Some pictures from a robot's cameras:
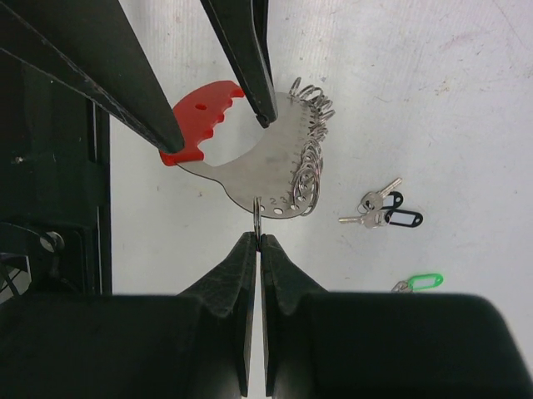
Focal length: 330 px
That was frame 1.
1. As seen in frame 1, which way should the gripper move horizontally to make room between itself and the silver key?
Left
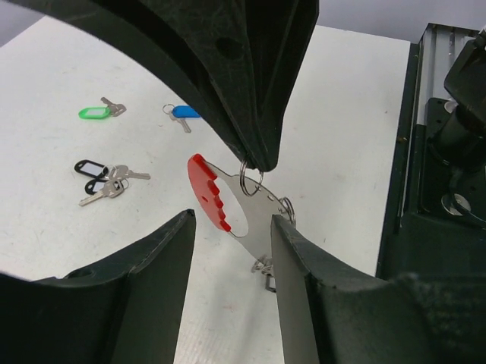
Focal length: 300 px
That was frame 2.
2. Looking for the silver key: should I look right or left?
Left
